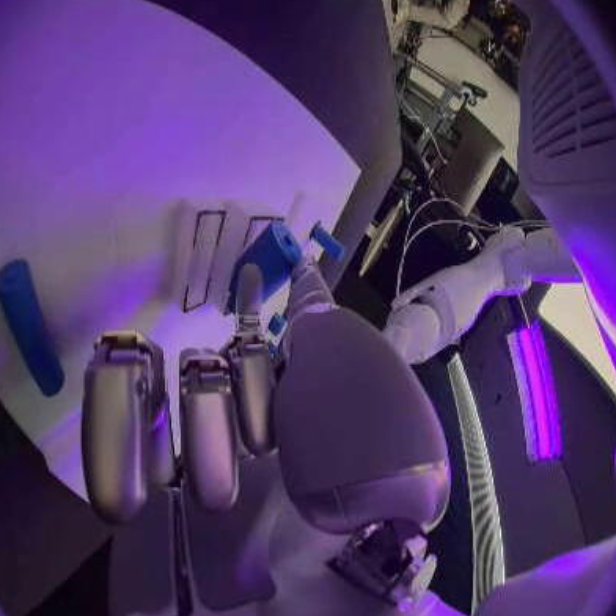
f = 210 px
Query: Pixel column 451, row 399 is it farther from camera than pixel column 310, row 241?
Result: yes
Query: how far away is pixel column 293, row 134 from the camera in this shot
(in centimetres) Leave out the unit.
Result: 13.0
Query: What distance is pixel column 150, row 227 from the camera at? (in centimetres) Leave out the unit.
Result: 7.9
